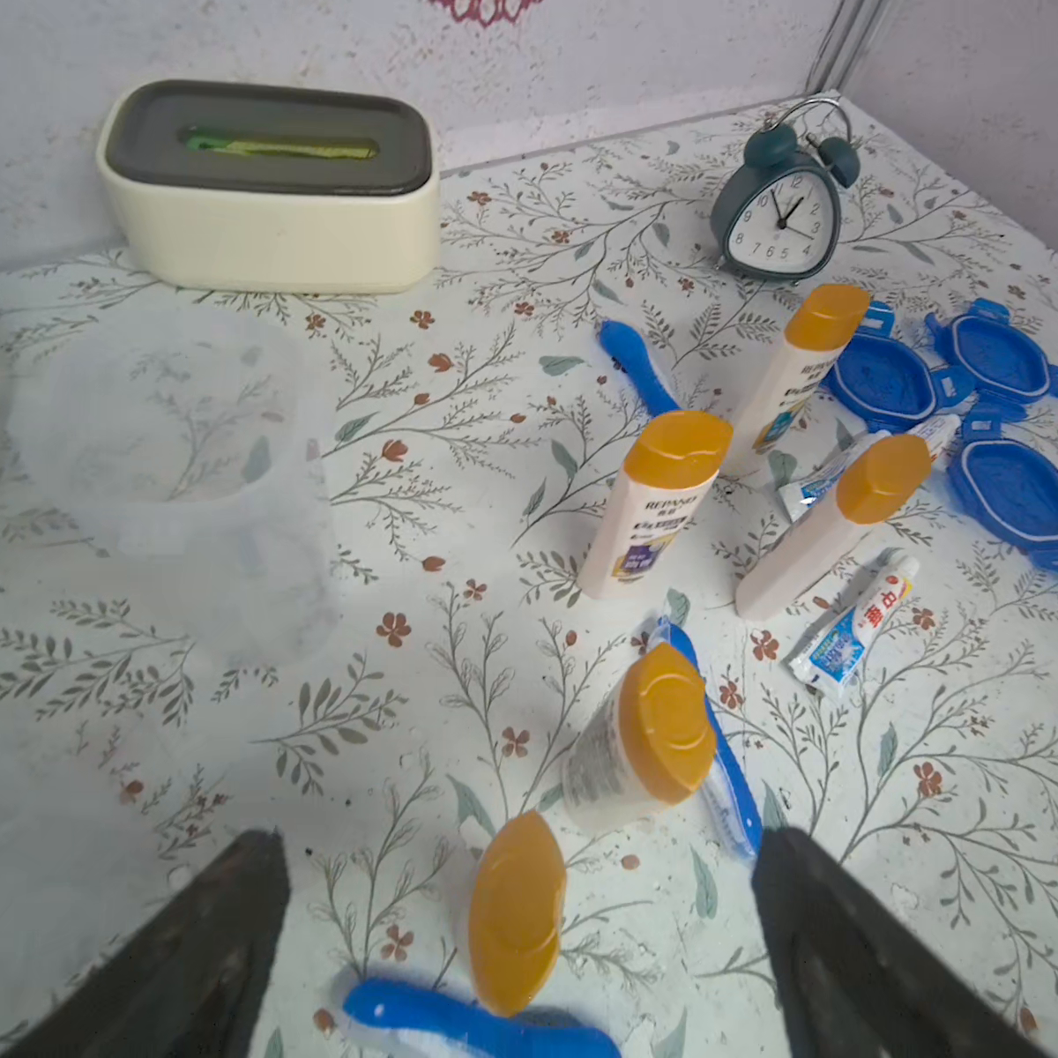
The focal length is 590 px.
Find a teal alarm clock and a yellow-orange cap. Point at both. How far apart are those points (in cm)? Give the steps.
Teal alarm clock: at (775, 218), depth ≈ 43.2 cm
Yellow-orange cap: at (669, 736), depth ≈ 17.0 cm
Gap in the image plane ≈ 30.0 cm
Depth gap = 43.2 − 17.0 = 26.2 cm
Straight-line distance = √(gap in the image plane² + depth gap²) = √(30.0² + 26.2²) = 39.8 cm
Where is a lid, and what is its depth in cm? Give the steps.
Pixel: (675, 457)
Edge pixels: (641, 433), (719, 467)
Apparent size = √((719 − 641)² + (467 − 433)²) = 85 px
Physical size ≈ 3.4 cm
Depth = focal length × physical size / apparent size = 590 × 3.4 / 85 = 23.6 cm
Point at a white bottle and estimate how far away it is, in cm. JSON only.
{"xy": [828, 317], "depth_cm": 27.8}
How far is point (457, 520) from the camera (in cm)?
32.9
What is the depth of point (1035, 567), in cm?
36.7
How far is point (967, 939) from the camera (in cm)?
25.7
